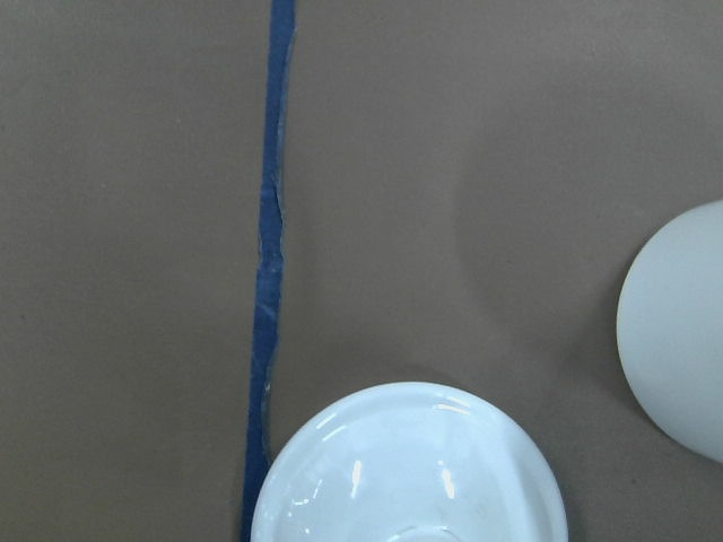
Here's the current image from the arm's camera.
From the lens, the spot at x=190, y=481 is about 19 centimeters away.
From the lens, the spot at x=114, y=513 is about 19 centimeters away.
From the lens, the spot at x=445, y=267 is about 20 centimeters away.
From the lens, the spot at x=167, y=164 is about 19 centimeters away.
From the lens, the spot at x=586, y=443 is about 20 centimeters away.
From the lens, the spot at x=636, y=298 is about 19 centimeters away.
